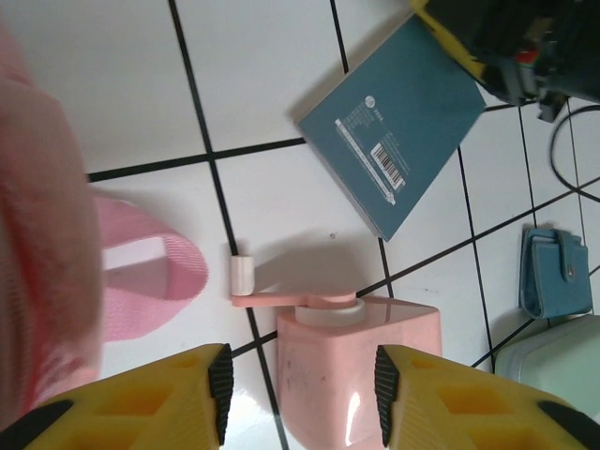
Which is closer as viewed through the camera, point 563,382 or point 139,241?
point 139,241

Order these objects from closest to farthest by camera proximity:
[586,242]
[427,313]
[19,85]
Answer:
[19,85]
[427,313]
[586,242]

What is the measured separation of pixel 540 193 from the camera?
35.8 cm

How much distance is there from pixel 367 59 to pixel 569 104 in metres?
0.303

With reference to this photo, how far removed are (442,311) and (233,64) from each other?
0.223 metres

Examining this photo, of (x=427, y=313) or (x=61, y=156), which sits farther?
(x=427, y=313)

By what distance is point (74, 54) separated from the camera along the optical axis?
0.153m

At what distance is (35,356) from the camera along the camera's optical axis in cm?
9.7

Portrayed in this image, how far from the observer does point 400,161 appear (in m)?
0.234

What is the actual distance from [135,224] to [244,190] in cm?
5.8

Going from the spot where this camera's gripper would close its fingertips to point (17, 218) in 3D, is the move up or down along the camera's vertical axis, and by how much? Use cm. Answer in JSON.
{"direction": "up", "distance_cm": 3.6}

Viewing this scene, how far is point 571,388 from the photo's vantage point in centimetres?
29.3

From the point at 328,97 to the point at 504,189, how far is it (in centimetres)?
20.6

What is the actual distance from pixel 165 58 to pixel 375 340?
6.46 inches

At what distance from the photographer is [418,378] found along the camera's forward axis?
7.2cm

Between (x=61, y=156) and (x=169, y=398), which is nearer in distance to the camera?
(x=169, y=398)

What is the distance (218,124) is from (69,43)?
6.9 cm

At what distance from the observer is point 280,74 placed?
0.672ft

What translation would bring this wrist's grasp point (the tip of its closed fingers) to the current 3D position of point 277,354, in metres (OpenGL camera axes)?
(-0.013, -0.036, -0.110)

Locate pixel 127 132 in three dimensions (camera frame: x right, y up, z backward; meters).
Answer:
(-0.076, 0.042, -0.164)

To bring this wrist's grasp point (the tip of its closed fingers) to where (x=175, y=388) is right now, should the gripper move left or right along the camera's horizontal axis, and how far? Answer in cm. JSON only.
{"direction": "left", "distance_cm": 2.4}

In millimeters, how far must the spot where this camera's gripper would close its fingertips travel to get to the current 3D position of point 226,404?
21

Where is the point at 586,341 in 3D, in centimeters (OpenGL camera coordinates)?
(24.8, -9.8, -31.5)

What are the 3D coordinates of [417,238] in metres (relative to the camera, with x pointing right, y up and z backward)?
(0.085, -0.008, -0.264)

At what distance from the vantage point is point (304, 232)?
21.3 centimetres

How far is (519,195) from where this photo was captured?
1.108 feet

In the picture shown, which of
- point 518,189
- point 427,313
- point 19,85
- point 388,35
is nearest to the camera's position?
point 19,85
